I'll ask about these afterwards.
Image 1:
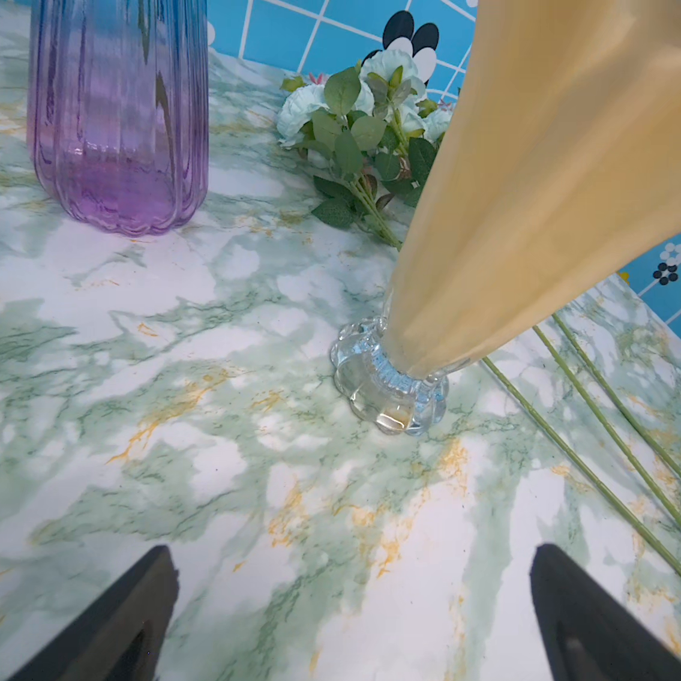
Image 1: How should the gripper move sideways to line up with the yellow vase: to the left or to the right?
right

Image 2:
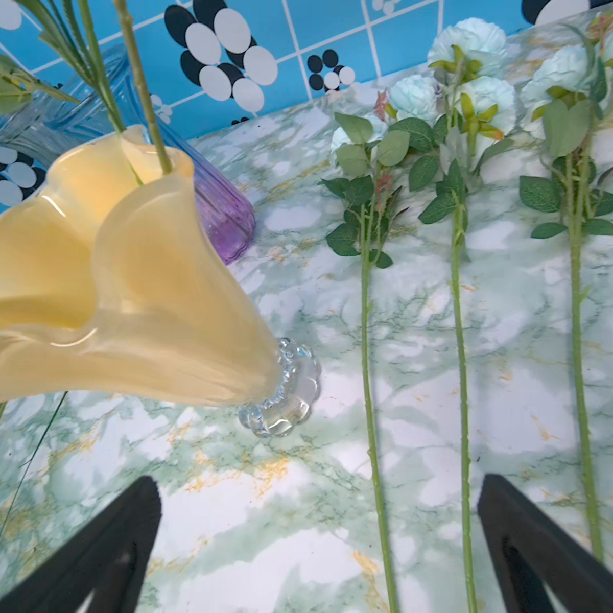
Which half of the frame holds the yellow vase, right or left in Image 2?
left

